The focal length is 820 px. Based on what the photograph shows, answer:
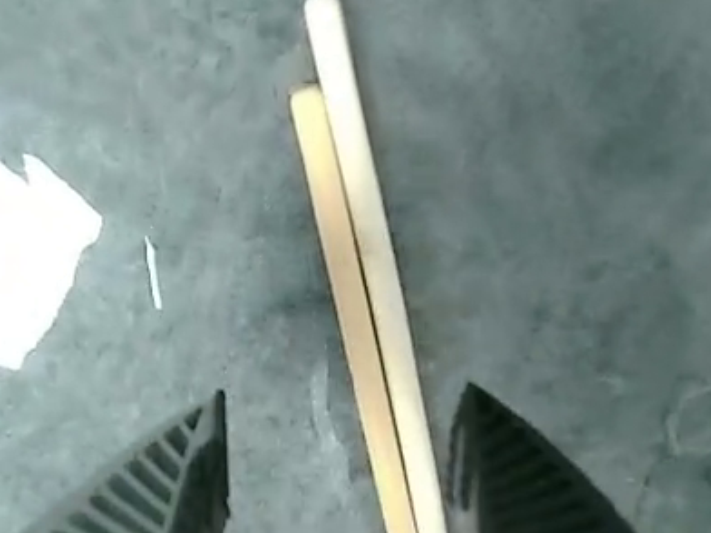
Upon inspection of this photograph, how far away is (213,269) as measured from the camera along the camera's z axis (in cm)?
14.4

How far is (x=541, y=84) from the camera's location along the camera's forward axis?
14.1 cm

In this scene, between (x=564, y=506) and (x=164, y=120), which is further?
(x=164, y=120)

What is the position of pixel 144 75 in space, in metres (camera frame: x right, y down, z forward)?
(-0.035, -0.032, 0.134)

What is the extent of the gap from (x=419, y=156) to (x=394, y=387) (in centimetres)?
4.3

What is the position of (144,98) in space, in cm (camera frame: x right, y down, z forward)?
(-3.5, -2.8, 13.5)

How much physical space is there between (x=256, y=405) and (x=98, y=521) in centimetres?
5.8

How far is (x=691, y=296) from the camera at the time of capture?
0.155m

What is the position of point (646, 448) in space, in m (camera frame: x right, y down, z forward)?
(0.056, 0.035, 0.162)

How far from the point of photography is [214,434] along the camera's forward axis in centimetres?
11.7

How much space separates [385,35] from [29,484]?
10.5 centimetres

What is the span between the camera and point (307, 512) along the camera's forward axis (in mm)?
159

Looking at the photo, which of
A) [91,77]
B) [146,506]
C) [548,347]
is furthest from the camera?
[548,347]

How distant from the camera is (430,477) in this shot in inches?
6.17

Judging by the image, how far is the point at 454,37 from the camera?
138 mm

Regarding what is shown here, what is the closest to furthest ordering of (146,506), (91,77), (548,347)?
(146,506)
(91,77)
(548,347)

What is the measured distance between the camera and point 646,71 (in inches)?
5.62

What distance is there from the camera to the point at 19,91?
132 millimetres

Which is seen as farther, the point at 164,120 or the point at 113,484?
the point at 164,120

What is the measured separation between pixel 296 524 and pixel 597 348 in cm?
6.7

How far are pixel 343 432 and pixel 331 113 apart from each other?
60 mm

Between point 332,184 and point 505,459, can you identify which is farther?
point 332,184

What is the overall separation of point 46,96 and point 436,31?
6.5cm
